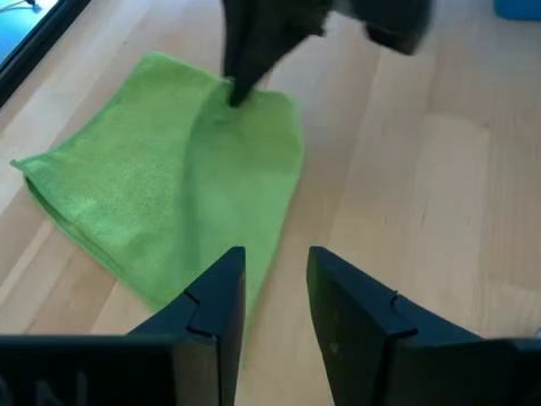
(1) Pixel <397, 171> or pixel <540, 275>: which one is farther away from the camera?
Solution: pixel <397, 171>
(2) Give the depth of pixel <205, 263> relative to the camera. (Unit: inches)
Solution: roughly 10.3 in
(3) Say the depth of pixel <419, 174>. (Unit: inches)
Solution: roughly 11.1 in
